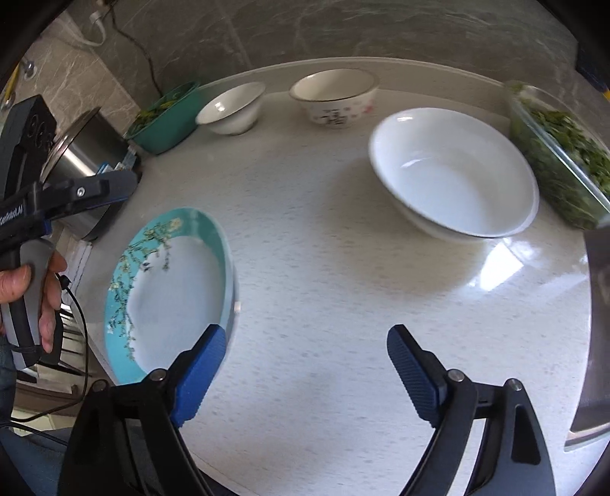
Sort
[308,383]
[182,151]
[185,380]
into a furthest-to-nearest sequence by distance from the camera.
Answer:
[182,151]
[308,383]
[185,380]

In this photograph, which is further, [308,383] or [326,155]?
[326,155]

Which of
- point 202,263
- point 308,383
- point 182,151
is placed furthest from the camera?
point 182,151

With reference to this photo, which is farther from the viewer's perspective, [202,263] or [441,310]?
[202,263]

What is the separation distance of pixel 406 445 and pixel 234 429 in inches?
5.78

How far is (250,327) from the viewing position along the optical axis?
0.650ft

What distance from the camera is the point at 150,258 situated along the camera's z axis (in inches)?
9.69

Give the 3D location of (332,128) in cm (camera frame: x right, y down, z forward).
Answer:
(3.8, -18.2, 28.6)

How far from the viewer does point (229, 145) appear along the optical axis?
341mm

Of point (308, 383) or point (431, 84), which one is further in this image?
point (431, 84)

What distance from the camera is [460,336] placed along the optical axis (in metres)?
0.151

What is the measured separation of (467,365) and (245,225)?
9.96 inches

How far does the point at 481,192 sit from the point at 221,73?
1.726ft

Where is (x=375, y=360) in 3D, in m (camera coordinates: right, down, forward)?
(0.054, 0.077, 0.161)

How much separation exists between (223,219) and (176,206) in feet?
0.391

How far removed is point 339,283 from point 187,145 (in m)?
0.424

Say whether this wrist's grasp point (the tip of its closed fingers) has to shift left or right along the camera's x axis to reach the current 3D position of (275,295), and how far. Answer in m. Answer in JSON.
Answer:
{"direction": "left", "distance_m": 0.027}

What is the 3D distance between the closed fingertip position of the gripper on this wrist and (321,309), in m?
0.062

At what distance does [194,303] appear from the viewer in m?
0.217

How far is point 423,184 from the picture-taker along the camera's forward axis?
0.209m

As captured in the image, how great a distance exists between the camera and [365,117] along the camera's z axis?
0.286m

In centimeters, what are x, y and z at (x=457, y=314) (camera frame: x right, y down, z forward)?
(12.7, 4.6, 16.1)

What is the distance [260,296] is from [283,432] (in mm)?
123

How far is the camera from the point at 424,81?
272 mm

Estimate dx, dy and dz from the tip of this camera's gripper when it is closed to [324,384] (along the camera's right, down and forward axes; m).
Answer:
(0.014, 0.060, 0.034)

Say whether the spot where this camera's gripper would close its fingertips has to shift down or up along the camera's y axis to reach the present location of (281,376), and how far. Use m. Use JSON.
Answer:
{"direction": "down", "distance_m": 0.059}

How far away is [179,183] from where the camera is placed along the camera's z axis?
1.120ft
